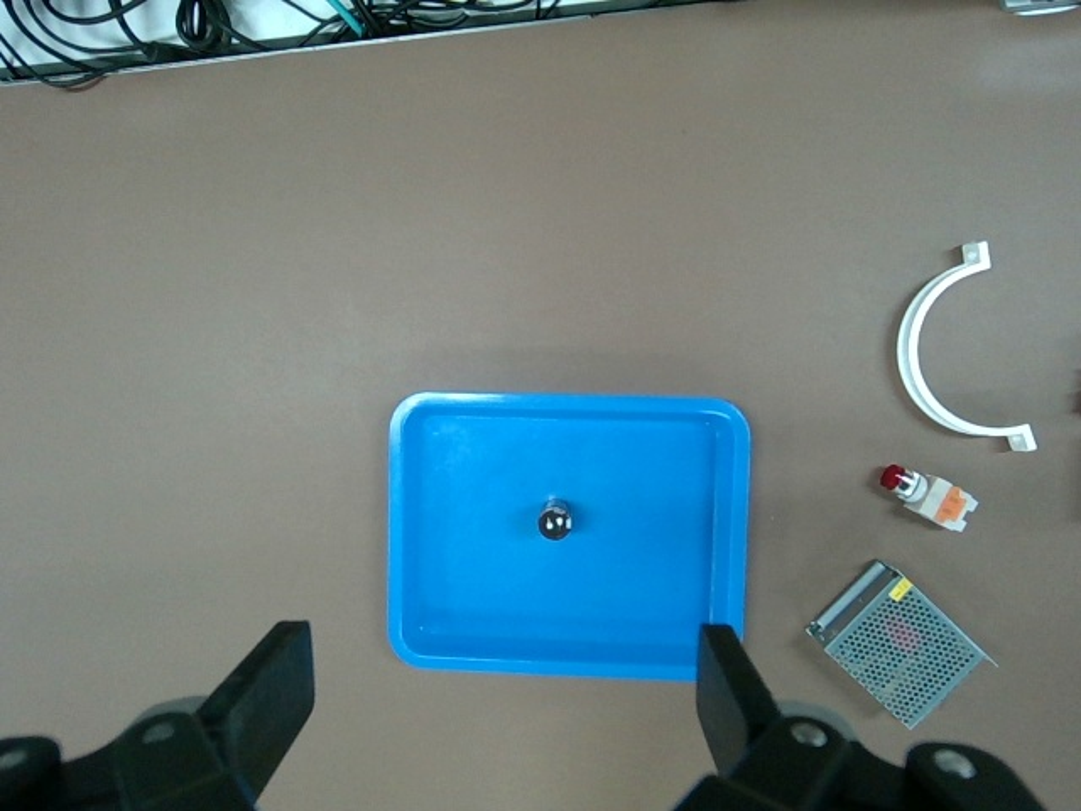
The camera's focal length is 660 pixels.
1. I'm curious how wide the blue tray at (x=613, y=598) is.
331 mm
2. What's the range from the camera to the blue tray at (x=613, y=598)?
637 mm
